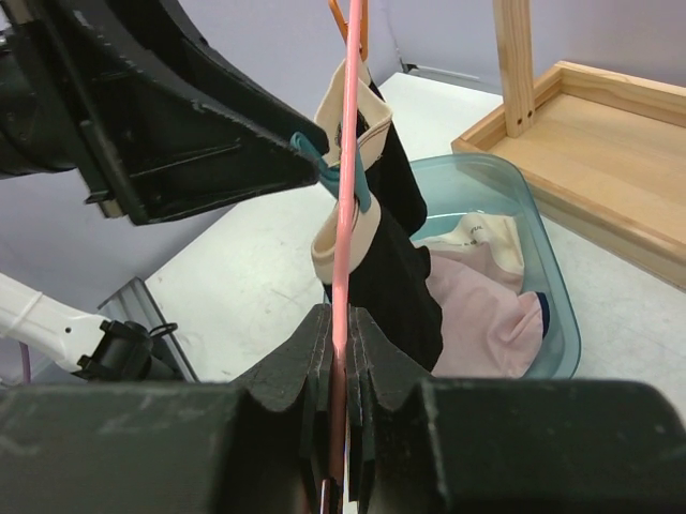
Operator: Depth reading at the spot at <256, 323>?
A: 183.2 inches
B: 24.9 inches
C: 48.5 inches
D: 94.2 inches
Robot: B: 24.9 inches
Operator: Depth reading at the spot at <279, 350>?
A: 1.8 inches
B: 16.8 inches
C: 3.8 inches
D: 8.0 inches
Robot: C: 3.8 inches
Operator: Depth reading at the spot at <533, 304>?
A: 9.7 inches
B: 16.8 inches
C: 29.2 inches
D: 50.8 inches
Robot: B: 16.8 inches
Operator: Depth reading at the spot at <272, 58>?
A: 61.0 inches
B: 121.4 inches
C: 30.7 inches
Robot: C: 30.7 inches
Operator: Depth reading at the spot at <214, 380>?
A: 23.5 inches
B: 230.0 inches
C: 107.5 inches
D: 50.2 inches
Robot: A: 23.5 inches
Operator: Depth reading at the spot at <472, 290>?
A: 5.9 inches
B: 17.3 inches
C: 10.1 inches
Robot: B: 17.3 inches
